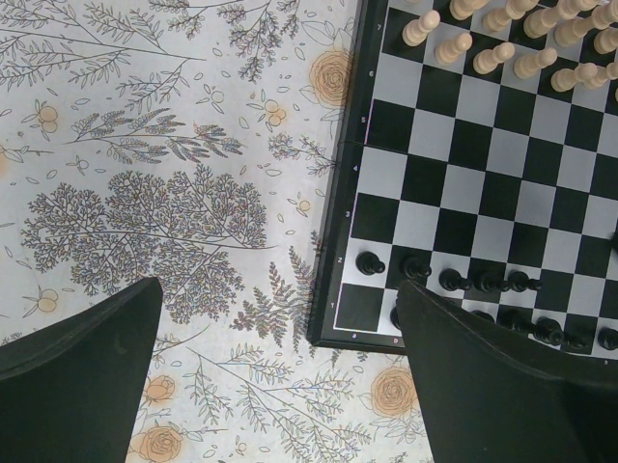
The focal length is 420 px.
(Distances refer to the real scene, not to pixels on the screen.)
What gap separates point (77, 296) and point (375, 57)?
0.253 metres

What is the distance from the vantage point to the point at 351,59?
0.972ft

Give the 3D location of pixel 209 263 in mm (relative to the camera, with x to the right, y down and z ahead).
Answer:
(-68, 22, 279)

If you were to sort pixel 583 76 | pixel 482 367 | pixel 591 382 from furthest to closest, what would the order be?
pixel 583 76 → pixel 482 367 → pixel 591 382

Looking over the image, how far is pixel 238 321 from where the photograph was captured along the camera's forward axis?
0.939 ft

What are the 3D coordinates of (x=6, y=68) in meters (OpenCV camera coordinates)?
(-0.184, -0.100, 0.241)

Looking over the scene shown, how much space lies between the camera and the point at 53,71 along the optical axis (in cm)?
24.8

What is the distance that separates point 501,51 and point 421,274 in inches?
6.19

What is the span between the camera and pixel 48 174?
0.823ft

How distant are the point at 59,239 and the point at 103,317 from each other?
0.620ft

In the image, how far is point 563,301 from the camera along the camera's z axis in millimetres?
333

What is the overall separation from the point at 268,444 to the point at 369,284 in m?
0.138

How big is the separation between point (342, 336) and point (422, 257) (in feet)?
0.263

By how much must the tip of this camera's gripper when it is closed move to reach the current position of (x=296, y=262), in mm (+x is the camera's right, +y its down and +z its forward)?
(1, 2, 146)

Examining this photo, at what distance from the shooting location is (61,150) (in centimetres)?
25.2

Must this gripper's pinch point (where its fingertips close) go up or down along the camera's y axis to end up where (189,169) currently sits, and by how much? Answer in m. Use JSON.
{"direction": "up", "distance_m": 0.062}

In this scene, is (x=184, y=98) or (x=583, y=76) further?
(x=583, y=76)

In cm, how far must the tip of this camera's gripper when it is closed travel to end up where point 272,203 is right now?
14.5

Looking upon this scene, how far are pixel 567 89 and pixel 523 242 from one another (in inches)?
4.67

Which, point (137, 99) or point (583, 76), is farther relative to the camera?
point (583, 76)

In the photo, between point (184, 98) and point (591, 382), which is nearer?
point (591, 382)

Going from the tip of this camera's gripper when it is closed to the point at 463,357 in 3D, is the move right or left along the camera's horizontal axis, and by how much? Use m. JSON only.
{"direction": "right", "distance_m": 0.046}

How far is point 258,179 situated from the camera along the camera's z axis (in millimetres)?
284

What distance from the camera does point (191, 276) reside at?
10.88 inches

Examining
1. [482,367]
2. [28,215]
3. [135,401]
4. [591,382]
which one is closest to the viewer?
[591,382]

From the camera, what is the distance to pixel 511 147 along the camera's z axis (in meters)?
0.314

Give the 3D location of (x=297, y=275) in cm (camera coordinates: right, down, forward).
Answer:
(-0.8, 3.1, 29.5)
